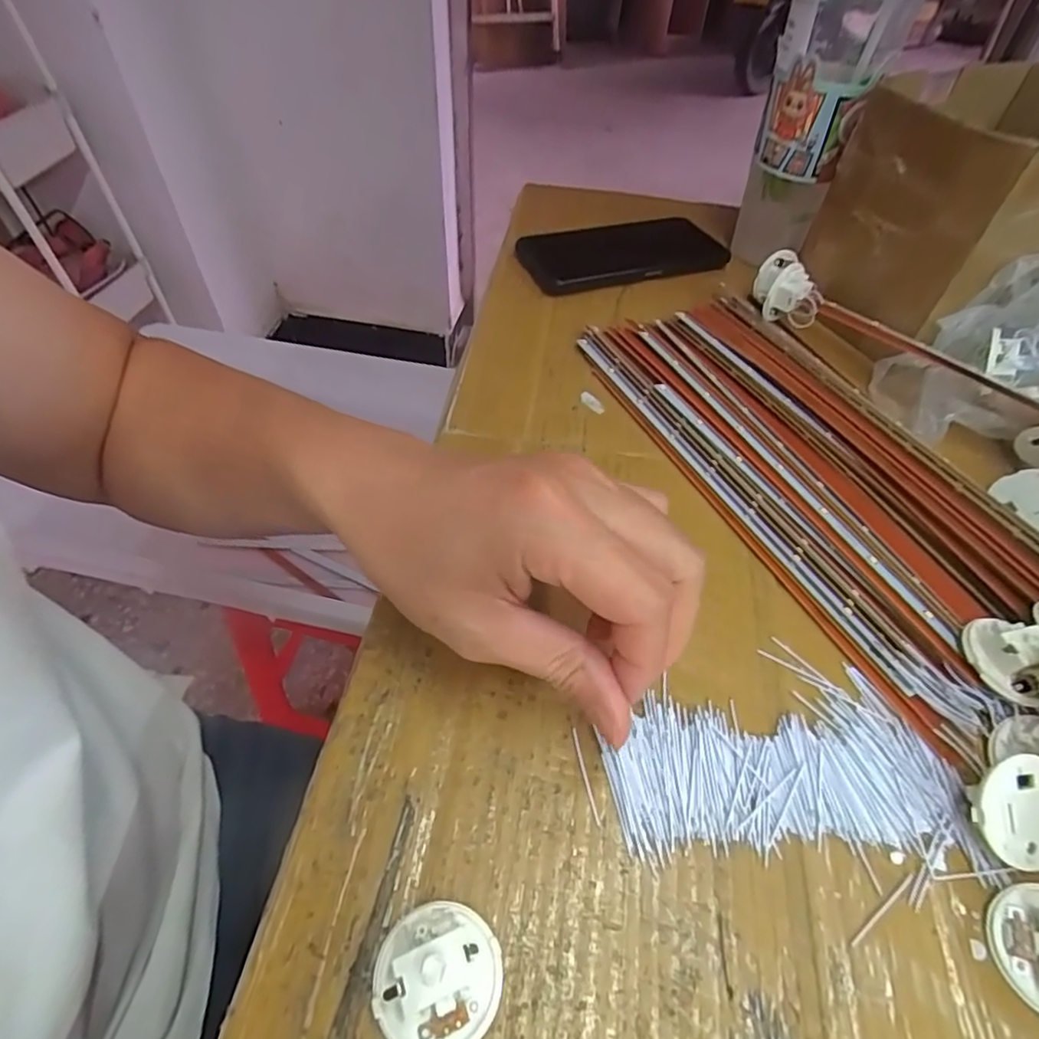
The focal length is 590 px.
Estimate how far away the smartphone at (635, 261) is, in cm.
47.5
